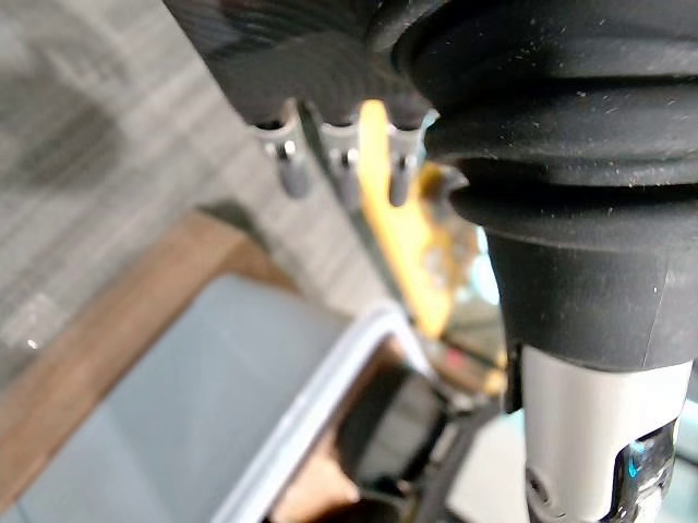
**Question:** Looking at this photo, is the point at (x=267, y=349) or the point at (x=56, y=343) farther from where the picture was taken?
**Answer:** The point at (x=56, y=343) is further.

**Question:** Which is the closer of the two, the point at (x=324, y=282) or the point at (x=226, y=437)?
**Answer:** The point at (x=226, y=437) sits closer.

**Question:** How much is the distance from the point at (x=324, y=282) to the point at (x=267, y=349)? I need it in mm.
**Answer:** approx 643 mm

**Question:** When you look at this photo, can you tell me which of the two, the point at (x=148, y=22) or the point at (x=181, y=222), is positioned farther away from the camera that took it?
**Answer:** It's the point at (x=181, y=222).

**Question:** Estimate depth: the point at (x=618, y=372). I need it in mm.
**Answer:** Roughly 85 mm from the viewpoint.

